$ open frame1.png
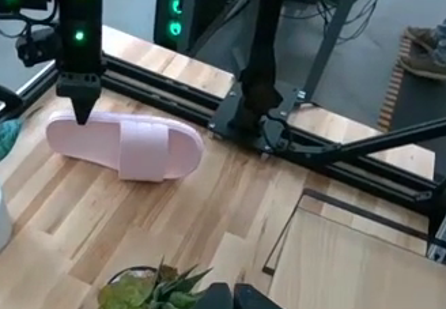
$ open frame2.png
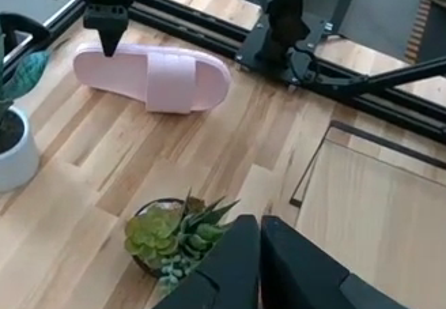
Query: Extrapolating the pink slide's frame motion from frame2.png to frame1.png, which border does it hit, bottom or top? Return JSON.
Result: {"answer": "bottom"}
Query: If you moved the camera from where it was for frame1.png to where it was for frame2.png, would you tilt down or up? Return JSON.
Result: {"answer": "down"}
